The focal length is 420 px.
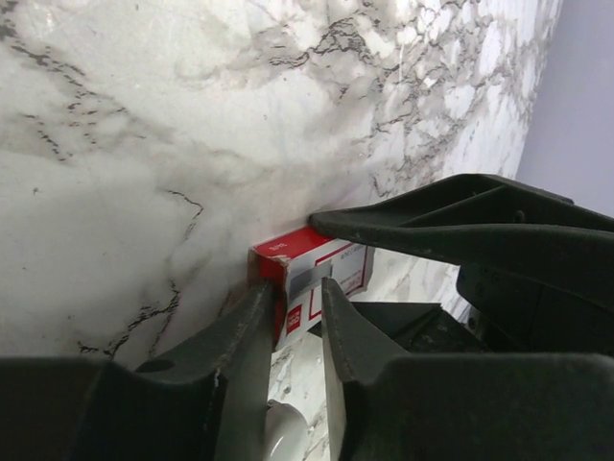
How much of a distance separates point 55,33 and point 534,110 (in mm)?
759

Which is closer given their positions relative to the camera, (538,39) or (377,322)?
(377,322)

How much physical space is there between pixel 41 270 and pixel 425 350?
0.135m

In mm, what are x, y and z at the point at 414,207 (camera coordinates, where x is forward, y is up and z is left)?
(181, 10, -47)

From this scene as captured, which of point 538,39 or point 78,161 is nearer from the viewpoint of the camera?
point 78,161

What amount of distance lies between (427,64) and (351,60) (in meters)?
0.090

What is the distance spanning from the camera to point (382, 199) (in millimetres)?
236

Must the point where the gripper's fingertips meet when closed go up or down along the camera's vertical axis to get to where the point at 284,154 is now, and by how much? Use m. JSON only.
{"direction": "up", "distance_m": 0.048}

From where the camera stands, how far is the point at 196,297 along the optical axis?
0.432ft

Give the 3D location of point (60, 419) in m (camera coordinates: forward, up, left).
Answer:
(0.031, -0.014, 0.018)

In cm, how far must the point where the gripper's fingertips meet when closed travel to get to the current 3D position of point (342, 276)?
3.7

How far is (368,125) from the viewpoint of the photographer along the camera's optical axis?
7.78 inches

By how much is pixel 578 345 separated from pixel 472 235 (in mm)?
54

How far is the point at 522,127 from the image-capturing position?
1.993 feet

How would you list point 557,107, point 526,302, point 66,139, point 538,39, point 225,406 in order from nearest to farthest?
point 225,406 → point 66,139 → point 526,302 → point 538,39 → point 557,107

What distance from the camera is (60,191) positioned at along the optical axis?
8.9cm

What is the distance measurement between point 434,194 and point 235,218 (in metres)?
0.092

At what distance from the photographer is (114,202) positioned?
10.0cm

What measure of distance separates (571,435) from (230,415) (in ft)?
0.171

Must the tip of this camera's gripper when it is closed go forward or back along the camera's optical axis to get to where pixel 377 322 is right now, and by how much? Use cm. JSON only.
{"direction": "forward", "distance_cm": 3.0}

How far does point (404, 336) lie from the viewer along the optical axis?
172 mm

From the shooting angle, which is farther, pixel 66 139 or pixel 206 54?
pixel 206 54

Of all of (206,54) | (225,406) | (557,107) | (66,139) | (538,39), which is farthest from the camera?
(557,107)

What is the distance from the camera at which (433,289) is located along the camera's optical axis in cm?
40.1

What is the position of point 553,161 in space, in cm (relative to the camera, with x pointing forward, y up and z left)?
(68.8, 11.6, -41.7)

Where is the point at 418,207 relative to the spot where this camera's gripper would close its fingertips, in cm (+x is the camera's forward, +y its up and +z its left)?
(3.3, 3.0, -5.3)

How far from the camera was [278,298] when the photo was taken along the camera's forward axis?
0.493ft
